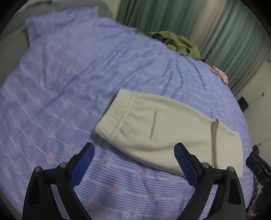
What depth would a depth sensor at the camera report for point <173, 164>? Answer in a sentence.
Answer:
Seen from the camera, point <173, 164> lies at a depth of 21 centimeters.
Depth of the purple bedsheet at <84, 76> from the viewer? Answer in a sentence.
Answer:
Measured from the camera, the purple bedsheet at <84, 76> is 30 centimeters away.
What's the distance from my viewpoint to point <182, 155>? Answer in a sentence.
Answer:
Point <182, 155> is at a depth of 9 centimeters.
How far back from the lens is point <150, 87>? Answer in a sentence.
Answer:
Point <150, 87> lies at roughly 35 centimeters from the camera.
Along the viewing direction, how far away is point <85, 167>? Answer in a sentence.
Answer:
From the lens, point <85, 167> is about 8 centimeters away.
